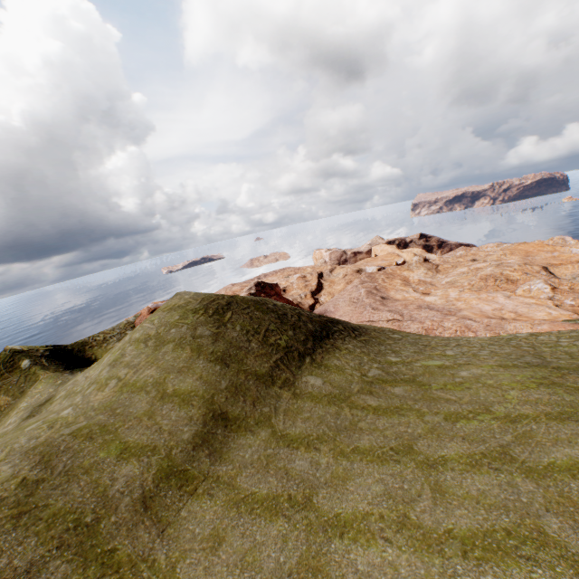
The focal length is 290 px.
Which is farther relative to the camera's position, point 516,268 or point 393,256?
point 393,256

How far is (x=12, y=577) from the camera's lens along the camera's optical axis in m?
7.80

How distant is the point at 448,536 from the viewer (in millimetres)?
7266

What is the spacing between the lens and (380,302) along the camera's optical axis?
41.1 m

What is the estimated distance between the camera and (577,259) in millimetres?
42875

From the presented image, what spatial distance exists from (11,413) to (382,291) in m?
44.4

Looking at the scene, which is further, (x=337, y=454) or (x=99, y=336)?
(x=99, y=336)

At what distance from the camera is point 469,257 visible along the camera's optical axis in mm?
59156

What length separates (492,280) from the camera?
3903 cm

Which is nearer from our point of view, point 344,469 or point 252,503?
point 252,503

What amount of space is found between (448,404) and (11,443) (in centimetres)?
1979

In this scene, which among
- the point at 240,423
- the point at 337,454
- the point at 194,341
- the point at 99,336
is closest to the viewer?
the point at 337,454

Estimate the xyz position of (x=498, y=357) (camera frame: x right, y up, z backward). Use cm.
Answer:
(1342, -439, -1862)

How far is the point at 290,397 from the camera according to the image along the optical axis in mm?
14914

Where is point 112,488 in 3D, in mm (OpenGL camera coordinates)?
(-6319, -7095, -10344)

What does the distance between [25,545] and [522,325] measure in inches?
1347

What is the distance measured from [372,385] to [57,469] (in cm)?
1439

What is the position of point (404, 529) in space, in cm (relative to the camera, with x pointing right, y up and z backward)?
(312, -649, -782)

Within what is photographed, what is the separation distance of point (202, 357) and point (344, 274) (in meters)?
48.8

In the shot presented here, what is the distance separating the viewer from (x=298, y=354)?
1856 centimetres

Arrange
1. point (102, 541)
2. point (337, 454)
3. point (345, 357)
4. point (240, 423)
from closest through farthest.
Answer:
point (102, 541)
point (337, 454)
point (240, 423)
point (345, 357)

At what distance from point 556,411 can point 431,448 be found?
18.1 feet

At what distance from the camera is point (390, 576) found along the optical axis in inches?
268
